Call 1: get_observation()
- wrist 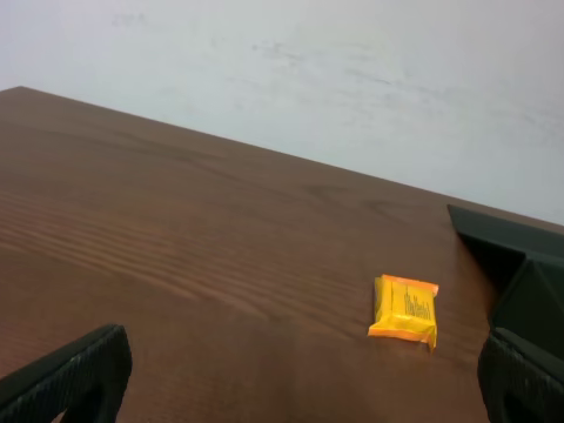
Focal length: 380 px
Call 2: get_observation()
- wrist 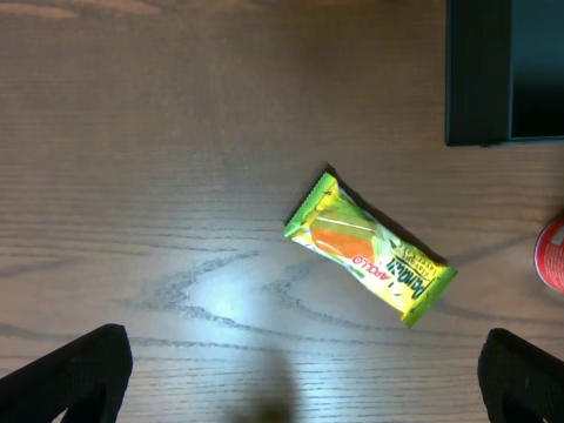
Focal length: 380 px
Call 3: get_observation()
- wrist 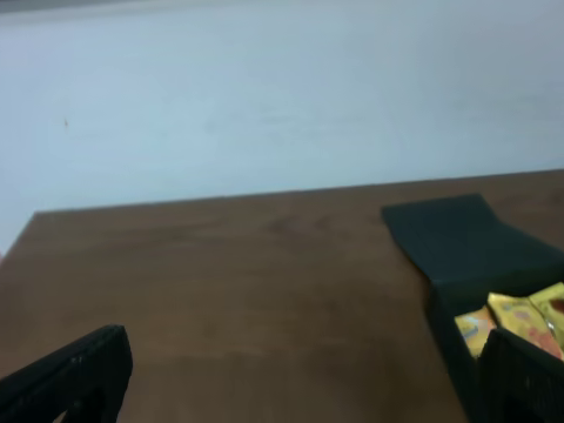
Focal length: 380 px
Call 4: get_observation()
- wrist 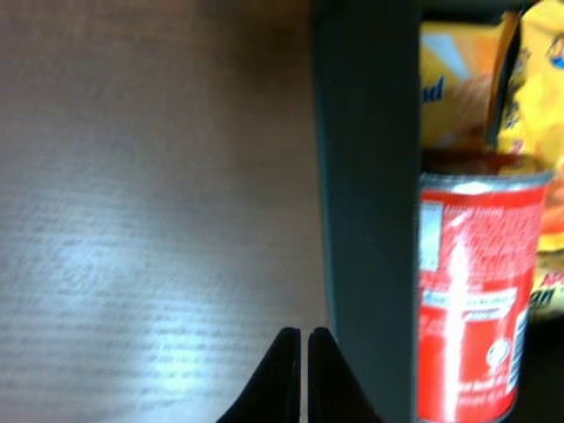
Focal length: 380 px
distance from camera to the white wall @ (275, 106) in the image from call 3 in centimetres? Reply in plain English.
Close to 70.3 centimetres.
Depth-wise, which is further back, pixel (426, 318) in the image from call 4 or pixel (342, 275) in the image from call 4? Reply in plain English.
Pixel (342, 275) in the image from call 4, it's more distant.
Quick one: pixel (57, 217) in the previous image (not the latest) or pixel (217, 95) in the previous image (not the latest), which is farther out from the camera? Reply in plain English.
Farther: pixel (57, 217) in the previous image (not the latest)
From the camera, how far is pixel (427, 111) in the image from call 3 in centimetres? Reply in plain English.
Somewhere near 69.7 centimetres.
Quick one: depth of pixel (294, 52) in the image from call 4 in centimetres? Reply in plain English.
The depth is 16.2 centimetres.
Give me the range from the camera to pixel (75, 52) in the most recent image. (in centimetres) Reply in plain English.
Depth: 14.7 centimetres.
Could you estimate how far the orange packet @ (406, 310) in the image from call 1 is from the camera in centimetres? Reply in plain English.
32.3 centimetres, roughly.
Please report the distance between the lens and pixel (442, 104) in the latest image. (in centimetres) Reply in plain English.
Around 14.9 centimetres.
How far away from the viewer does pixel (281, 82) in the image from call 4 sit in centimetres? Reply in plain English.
16.4 centimetres or so.
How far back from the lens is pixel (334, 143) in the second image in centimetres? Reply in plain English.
It's roughly 29.1 centimetres from the lens.
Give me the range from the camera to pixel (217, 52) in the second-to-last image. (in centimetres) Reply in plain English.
Approximately 64.9 centimetres.
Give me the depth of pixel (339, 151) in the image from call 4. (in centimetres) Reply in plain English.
Somewhere near 15.5 centimetres.
